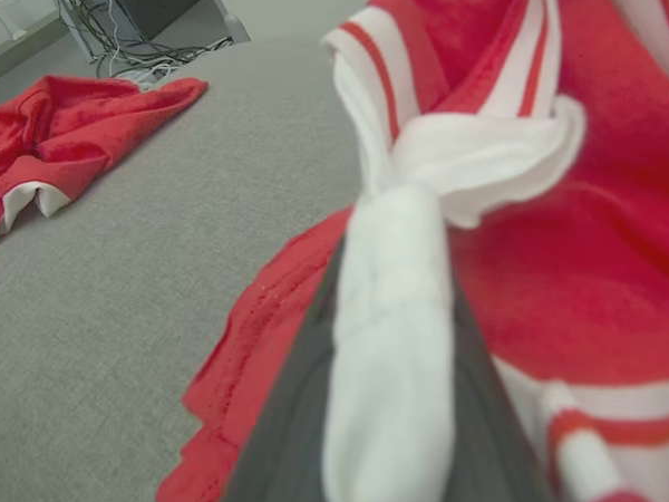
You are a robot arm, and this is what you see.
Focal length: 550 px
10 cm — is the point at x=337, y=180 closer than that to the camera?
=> no
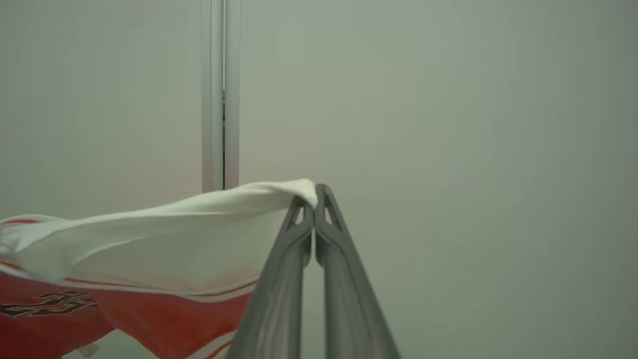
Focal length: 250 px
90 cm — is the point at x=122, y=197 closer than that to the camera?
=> yes
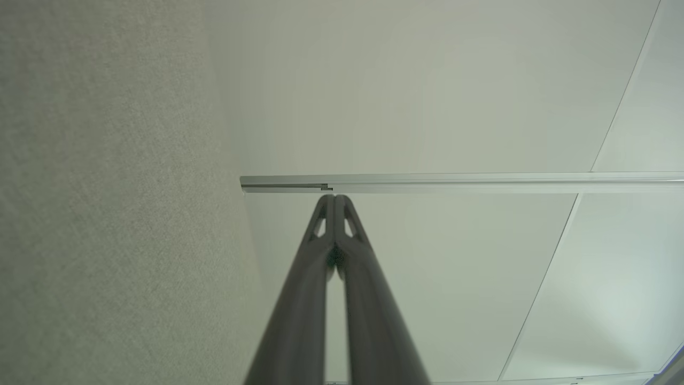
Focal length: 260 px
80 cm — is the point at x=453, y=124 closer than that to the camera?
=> yes
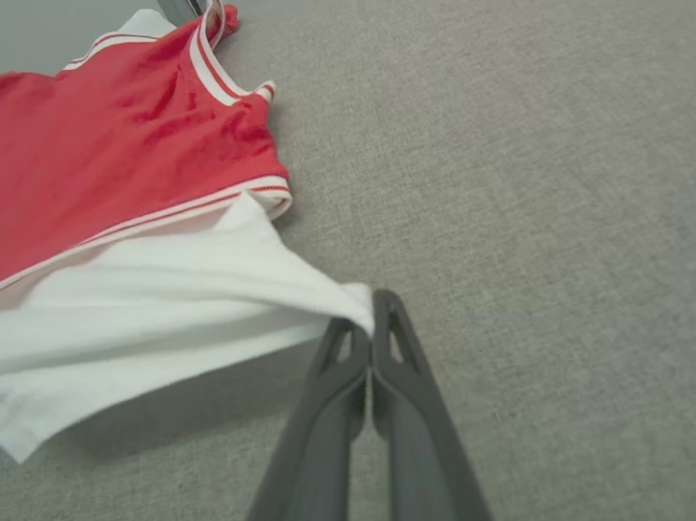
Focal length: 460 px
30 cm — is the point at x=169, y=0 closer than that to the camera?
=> no
